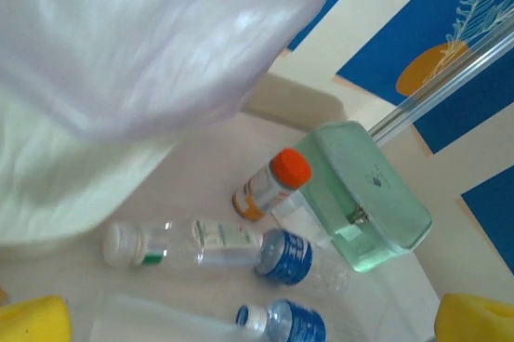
Facing the lens head-on, would the case seen at (365,206) be off to your left or right?

left

If air were blown at the case seen at (365,206) from the photo's middle outward, which way would the case seen at (365,206) be pushed, right or left?

right

